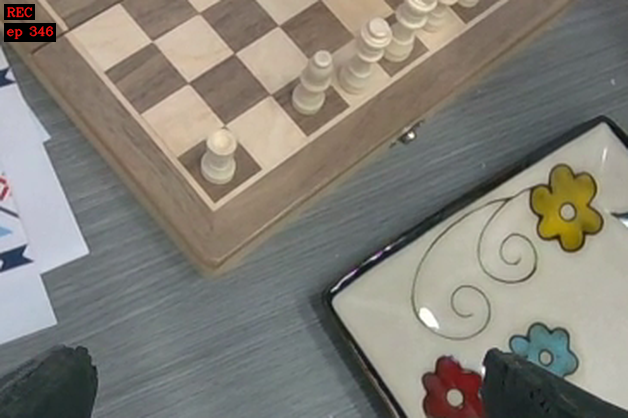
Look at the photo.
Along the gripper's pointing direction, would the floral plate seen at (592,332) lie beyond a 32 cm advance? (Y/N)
N
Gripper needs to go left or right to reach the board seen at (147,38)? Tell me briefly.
That's left.
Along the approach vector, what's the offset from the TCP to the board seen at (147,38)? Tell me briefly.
Approximately 23.9 cm.
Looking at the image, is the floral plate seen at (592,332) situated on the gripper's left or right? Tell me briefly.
The floral plate seen at (592,332)? right.
